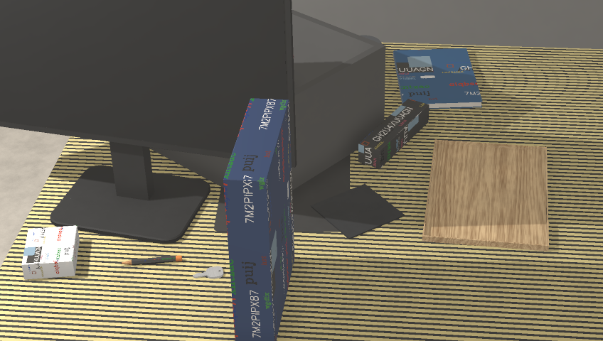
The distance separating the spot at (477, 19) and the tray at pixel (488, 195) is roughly 2 feet.
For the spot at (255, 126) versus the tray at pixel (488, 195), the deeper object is the tray at pixel (488, 195).
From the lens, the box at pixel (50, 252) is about 6 feet away.
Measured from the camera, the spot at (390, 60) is 7 feet away.
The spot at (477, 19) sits 8 feet from the camera.
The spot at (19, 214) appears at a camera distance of 11 feet.
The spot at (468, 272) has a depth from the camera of 6 feet.
